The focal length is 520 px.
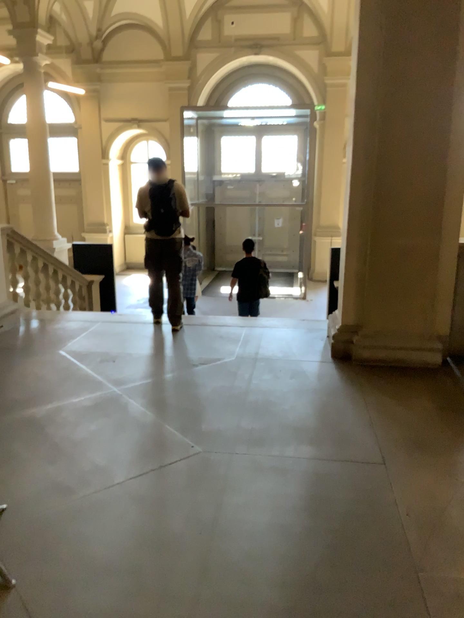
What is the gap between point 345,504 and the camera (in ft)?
8.18

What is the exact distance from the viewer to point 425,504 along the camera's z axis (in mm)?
2496

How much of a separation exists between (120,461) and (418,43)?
144 inches

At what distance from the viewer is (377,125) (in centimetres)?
409

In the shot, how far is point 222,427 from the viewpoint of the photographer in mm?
3291

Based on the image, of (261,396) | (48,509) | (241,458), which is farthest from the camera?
(261,396)

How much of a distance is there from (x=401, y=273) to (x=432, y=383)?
942 millimetres

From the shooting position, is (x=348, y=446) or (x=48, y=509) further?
(x=348, y=446)

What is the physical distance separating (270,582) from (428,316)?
9.75 feet

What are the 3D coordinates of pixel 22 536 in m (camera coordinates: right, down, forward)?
(-0.91, 1.02, 2.26)

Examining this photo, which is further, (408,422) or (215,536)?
(408,422)

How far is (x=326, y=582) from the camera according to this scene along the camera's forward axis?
2010 mm

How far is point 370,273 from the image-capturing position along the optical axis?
173 inches

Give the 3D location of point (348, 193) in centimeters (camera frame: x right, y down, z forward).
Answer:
(99, -92, 437)

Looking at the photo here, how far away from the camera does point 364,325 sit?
4.51 metres

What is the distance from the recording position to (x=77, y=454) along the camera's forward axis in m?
2.95

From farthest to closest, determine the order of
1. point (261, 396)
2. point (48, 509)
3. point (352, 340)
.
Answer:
1. point (352, 340)
2. point (261, 396)
3. point (48, 509)

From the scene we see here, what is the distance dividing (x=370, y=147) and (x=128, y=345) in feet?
9.08

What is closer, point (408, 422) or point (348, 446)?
point (348, 446)

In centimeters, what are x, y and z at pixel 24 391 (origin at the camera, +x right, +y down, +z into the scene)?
(-152, 66, 382)

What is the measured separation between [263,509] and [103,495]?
789 millimetres

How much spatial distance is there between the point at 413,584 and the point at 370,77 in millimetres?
3548

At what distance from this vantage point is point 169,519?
2389 mm
